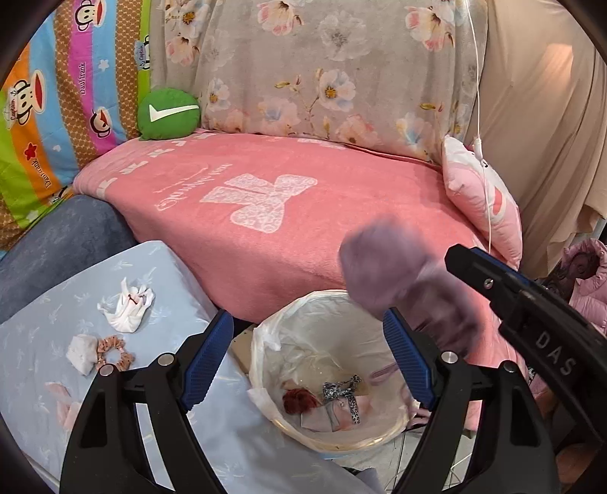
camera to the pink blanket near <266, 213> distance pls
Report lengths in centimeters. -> Approximately 47.7 centimeters.
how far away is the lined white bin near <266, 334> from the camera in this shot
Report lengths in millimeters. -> 299 millimeters.
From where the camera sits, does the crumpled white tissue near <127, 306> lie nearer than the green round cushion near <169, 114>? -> Yep
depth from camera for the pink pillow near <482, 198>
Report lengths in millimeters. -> Depth: 480 millimeters.
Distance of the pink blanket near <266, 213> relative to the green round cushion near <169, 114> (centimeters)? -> They're about 93.7 centimeters apart.
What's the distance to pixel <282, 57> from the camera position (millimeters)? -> Maybe 697 millimeters.
